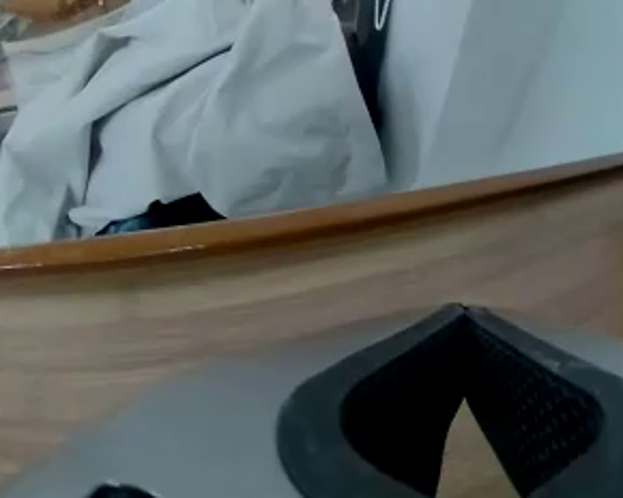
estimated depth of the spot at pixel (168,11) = 412 mm.
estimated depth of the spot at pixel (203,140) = 308 mm.
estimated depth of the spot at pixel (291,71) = 288 mm.
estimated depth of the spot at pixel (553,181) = 162 mm.
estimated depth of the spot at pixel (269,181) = 327 mm.
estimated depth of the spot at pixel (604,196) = 162 mm.
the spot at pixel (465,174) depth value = 400 mm.
